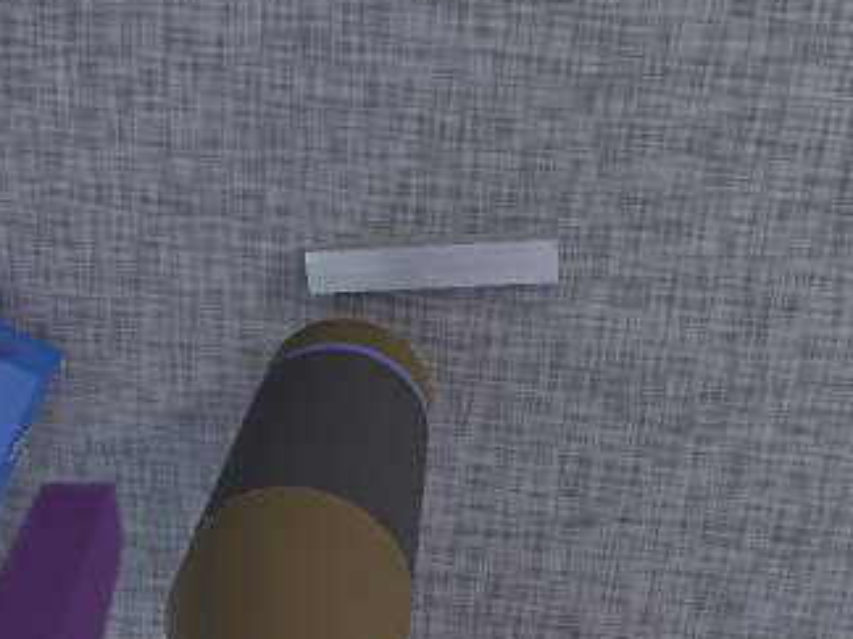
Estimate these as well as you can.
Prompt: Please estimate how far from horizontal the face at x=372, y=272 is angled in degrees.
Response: 0

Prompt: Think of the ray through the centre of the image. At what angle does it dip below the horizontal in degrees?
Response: 67

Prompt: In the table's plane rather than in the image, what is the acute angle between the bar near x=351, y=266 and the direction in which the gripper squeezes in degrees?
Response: 6

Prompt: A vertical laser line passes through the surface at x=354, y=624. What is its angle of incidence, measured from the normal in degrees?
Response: 71

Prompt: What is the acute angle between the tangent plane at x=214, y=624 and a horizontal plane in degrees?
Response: 71

